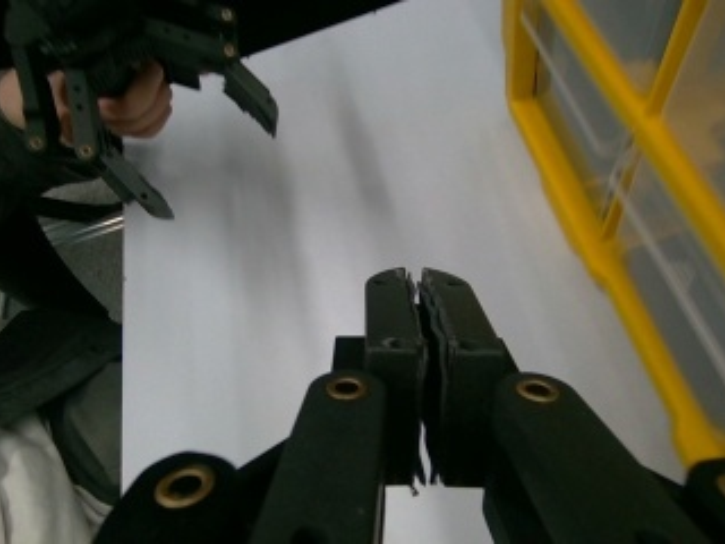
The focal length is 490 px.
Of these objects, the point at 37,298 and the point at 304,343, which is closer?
the point at 304,343

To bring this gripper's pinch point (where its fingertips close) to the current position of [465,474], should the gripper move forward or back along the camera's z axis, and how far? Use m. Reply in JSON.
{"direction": "back", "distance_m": 0.033}

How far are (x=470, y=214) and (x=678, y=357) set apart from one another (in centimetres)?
15.3

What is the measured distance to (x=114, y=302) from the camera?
115.1 cm

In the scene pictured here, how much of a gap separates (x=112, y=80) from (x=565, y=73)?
0.796 feet

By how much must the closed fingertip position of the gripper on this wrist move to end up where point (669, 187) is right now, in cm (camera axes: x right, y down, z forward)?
(11.0, -4.0, 7.7)

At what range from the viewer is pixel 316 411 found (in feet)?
0.22

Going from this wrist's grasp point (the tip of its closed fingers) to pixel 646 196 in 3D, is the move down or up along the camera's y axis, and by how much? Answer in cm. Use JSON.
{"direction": "up", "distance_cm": 3.8}

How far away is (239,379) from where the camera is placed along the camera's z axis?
315 mm

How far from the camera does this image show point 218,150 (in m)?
0.41

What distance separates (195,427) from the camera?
0.30 meters

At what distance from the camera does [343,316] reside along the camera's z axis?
0.32 meters

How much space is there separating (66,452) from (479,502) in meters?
0.34

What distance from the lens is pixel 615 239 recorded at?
27.0 cm

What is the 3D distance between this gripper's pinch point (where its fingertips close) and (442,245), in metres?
0.22

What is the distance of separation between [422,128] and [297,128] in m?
0.10

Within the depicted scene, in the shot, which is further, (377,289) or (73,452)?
(73,452)

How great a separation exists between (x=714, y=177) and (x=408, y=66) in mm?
293

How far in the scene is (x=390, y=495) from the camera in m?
0.26

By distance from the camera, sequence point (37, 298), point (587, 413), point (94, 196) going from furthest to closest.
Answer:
point (94, 196), point (37, 298), point (587, 413)

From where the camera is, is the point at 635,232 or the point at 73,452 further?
the point at 73,452

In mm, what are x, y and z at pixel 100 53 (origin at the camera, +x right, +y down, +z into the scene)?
(-136, -114, 256)

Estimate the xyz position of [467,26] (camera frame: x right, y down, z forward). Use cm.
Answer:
(9.1, -21.2, 42.3)

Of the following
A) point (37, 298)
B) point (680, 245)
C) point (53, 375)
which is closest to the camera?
point (680, 245)

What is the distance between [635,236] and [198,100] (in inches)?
14.98

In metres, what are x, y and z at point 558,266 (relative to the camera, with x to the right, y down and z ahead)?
(0.122, -0.004, 0.305)

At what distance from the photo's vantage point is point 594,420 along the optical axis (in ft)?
0.21
